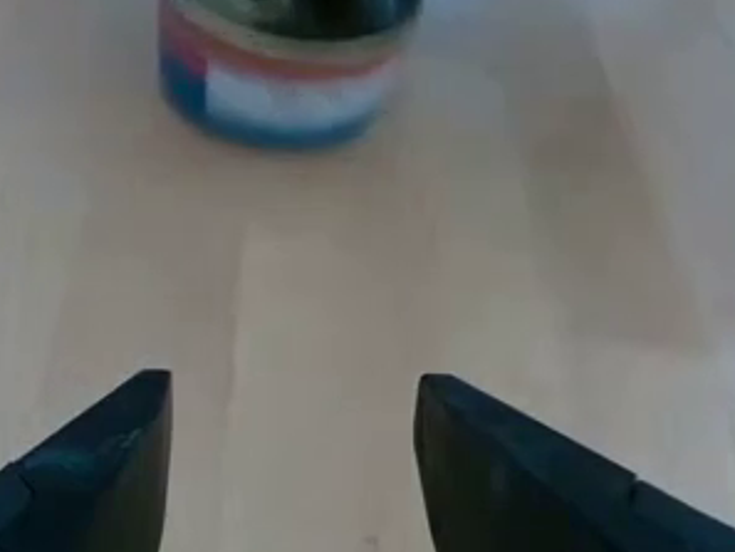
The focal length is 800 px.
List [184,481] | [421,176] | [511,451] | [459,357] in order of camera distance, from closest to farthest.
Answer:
[511,451] → [184,481] → [459,357] → [421,176]

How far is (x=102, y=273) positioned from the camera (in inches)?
8.38

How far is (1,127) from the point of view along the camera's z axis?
0.24 meters

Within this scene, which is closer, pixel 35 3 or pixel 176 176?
pixel 176 176

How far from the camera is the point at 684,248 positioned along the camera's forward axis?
283 mm

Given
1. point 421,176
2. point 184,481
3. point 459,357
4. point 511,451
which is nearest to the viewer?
point 511,451

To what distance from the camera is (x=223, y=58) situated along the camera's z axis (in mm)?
244

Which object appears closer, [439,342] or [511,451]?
[511,451]

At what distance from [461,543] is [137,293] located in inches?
5.56

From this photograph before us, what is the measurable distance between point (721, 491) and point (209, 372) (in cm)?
13.5

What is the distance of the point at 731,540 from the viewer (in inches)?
2.78

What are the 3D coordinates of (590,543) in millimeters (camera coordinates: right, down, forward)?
(18, 22, 71)

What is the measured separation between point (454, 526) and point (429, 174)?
0.19m

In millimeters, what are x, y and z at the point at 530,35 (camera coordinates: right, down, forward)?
(65, -98, 344)

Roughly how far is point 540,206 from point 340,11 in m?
0.09

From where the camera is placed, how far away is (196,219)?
235mm

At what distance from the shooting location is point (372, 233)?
250 mm

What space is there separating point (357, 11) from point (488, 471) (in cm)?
20.6

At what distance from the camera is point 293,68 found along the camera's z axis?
0.25m

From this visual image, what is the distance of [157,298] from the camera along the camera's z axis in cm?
21.3

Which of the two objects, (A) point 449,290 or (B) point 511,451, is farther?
(A) point 449,290

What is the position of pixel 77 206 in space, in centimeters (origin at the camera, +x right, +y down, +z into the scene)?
(-8.5, -2.0, 22.5)

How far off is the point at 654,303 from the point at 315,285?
0.11 meters
